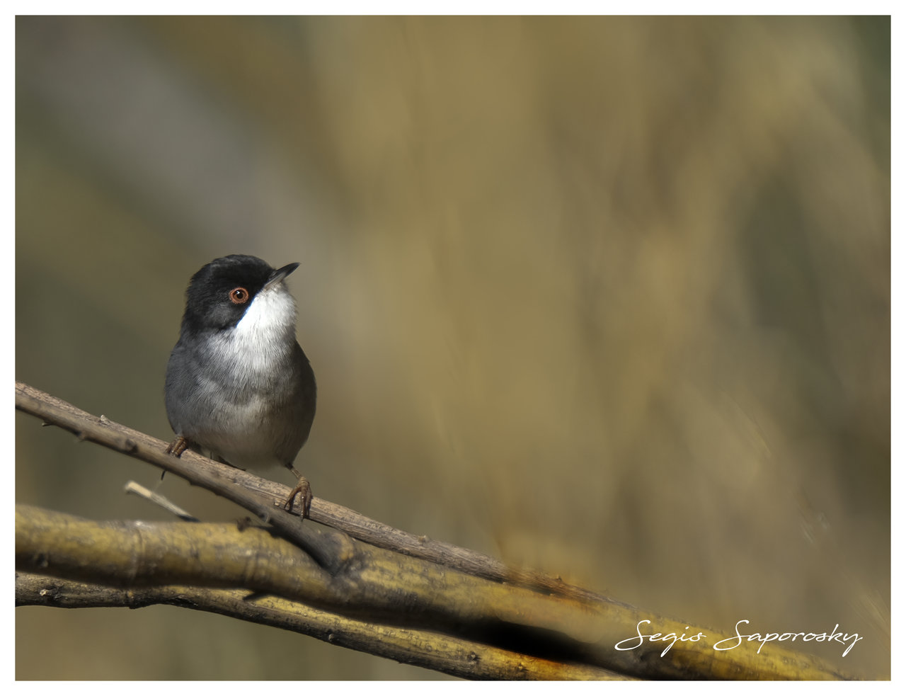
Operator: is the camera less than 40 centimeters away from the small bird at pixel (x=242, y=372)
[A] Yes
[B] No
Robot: [A] Yes
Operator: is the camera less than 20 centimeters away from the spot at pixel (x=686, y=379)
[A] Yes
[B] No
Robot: [B] No
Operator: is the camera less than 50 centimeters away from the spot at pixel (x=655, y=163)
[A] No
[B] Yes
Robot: [B] Yes
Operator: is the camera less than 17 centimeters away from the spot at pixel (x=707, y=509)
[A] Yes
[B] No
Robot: [B] No
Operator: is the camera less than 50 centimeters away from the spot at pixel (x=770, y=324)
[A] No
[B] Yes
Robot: [B] Yes
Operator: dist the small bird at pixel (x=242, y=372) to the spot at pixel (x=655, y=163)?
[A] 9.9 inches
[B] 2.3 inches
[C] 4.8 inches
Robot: [C] 4.8 inches
